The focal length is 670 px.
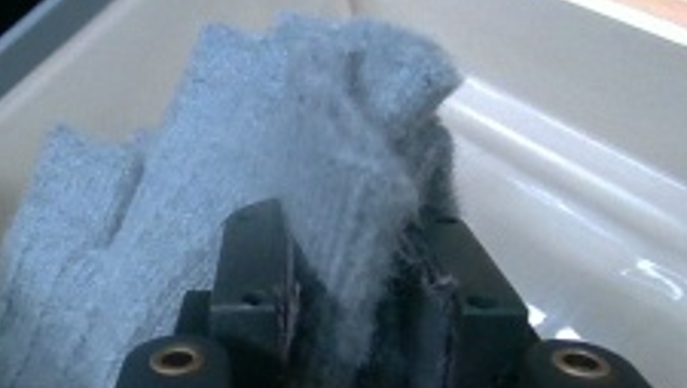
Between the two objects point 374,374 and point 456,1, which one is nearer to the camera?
point 374,374

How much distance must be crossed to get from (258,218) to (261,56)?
62mm

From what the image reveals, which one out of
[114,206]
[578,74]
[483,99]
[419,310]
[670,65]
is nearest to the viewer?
[419,310]

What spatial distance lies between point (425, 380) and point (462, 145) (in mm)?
151

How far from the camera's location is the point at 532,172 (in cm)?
21.7

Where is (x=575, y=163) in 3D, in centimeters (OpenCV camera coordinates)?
(7.1, -0.9, 21.5)

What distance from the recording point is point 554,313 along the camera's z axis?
19.1cm

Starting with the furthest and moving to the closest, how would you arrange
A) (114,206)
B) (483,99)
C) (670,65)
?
(483,99) → (670,65) → (114,206)

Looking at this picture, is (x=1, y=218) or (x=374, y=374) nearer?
(x=374, y=374)

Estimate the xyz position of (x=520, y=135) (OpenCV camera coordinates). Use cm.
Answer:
(5.7, -1.9, 22.4)

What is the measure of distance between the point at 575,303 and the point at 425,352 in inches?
4.77

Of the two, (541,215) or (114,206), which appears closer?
(114,206)

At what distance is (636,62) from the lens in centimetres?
18.6

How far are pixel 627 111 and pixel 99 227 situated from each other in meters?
0.149

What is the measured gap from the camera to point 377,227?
0.096 metres

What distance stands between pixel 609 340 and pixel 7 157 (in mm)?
177

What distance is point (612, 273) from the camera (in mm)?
195

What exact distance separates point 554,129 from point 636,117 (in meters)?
0.028

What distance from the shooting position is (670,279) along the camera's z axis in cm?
19.1

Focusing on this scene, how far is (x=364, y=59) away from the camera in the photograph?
0.130 metres

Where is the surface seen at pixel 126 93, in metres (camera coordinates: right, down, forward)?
(-0.069, -0.032, 0.206)

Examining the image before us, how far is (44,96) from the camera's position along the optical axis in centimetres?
18.7

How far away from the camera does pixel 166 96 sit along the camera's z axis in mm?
219
